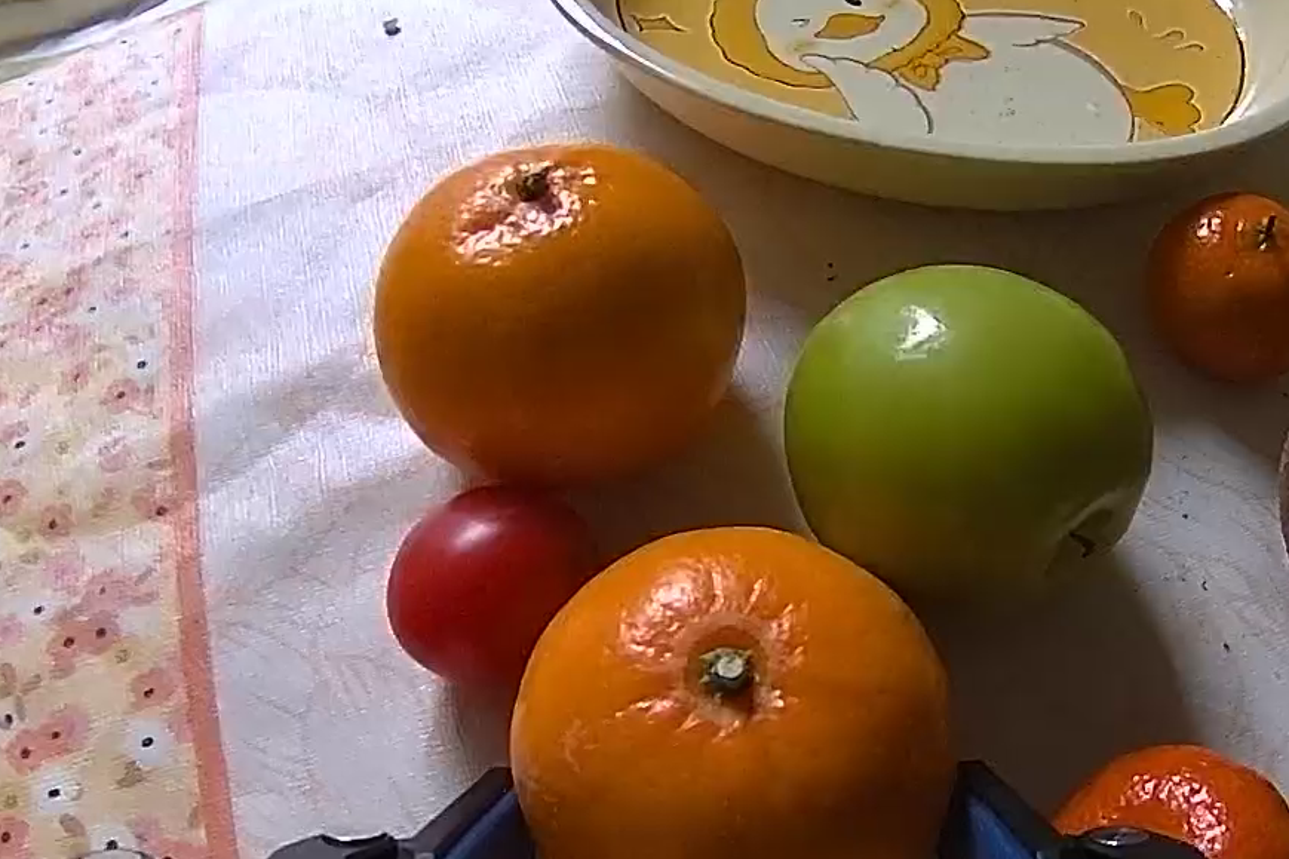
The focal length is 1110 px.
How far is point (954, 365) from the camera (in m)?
0.15
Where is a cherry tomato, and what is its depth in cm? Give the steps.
Position in the image: (478, 577)
Edge pixels: (420, 664), (545, 493)
Size in pixels = sqrt((545 - 420)^2 + (664 - 493)^2) = 212 px
Physical size ≈ 3.2 cm
Depth = focal length * physical size / size in pixels = 1110 * 3.2 / 212 = 16.8 cm
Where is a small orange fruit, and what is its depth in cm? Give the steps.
Position in the image: (734, 726)
Edge pixels: (512, 765), (949, 722)
Size in pixels = sqrt((949 - 512)^2 + (765 - 722)^2) = 439 px
Physical size ≈ 5.5 cm
Depth = focal length * physical size / size in pixels = 1110 * 5.5 / 439 = 13.9 cm
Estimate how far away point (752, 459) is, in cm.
19.7
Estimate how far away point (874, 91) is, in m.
0.24
